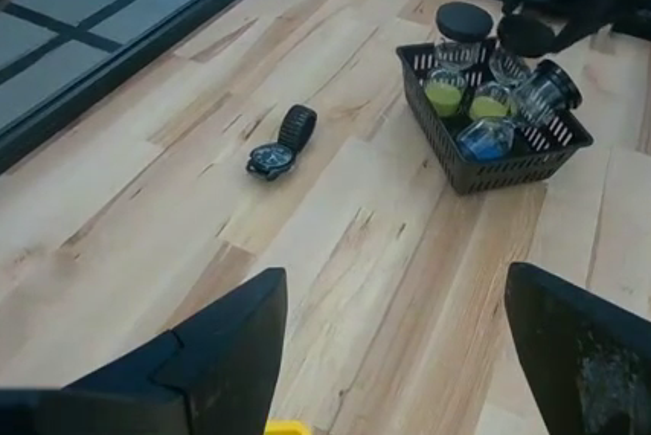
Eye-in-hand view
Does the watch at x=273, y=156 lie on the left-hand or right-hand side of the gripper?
left
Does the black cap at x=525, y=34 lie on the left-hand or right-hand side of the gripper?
right
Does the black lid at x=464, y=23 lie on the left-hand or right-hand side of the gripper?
right
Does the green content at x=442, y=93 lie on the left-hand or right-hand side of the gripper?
right
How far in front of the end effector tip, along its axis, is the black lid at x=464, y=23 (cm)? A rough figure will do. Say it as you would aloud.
thirty-two centimetres
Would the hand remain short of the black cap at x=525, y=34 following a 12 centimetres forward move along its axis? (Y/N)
Y
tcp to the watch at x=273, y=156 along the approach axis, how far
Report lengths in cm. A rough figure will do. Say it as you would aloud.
twenty-nine centimetres
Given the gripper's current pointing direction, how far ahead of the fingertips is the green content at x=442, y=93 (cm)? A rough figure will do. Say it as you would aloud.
thirty-four centimetres
